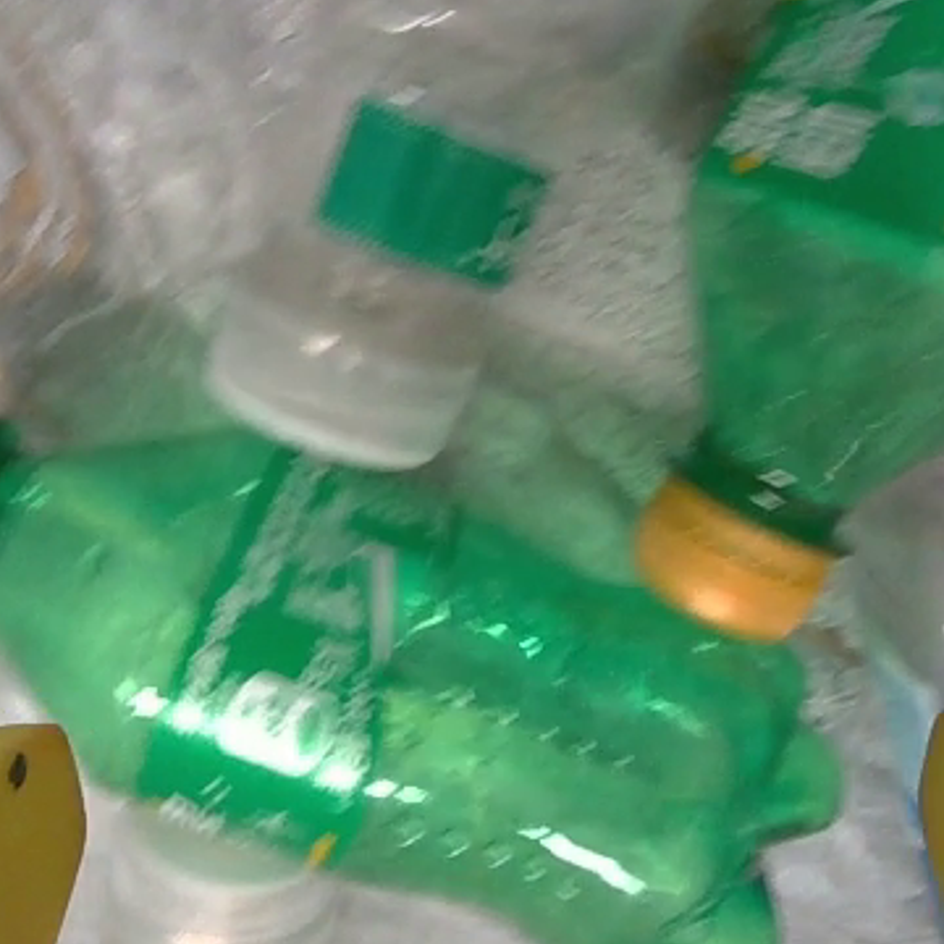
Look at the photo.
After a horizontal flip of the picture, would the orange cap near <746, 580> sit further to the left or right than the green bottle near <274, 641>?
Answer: left
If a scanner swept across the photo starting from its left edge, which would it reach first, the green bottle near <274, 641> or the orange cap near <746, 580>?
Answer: the green bottle
